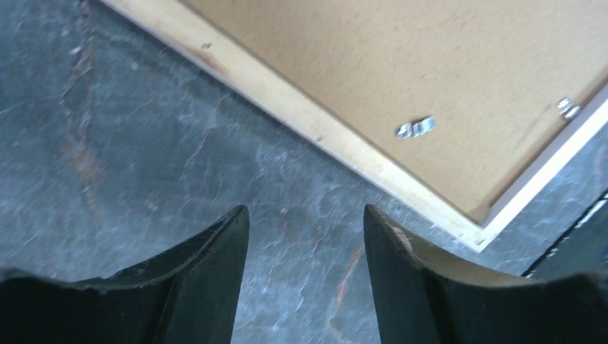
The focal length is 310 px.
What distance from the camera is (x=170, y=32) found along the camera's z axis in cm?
12.1

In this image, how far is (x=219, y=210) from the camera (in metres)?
0.175

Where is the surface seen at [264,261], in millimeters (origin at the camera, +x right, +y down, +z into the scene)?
(-29, 57, 198)

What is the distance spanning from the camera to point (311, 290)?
21.9cm

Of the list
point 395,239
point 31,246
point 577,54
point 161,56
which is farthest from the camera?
point 577,54

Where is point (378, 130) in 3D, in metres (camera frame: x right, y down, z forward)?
(0.037, -0.023, 0.166)

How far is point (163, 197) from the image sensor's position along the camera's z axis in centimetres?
16.4

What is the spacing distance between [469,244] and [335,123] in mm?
134

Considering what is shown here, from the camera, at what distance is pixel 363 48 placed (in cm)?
14.6

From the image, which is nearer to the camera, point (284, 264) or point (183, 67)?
point (183, 67)

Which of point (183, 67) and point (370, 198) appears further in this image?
point (370, 198)

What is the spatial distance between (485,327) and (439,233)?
0.186 metres

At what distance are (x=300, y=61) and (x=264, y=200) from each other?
0.080 meters

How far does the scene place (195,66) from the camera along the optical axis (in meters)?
0.141

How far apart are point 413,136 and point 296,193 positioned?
0.074 meters

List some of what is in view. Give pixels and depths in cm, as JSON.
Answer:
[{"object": "metal clip", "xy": [414, 128], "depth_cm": 17.0}, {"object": "backing board", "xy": [401, 57], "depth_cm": 15.2}]

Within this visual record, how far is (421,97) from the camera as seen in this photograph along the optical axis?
16.4 cm

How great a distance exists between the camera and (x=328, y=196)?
0.189 metres
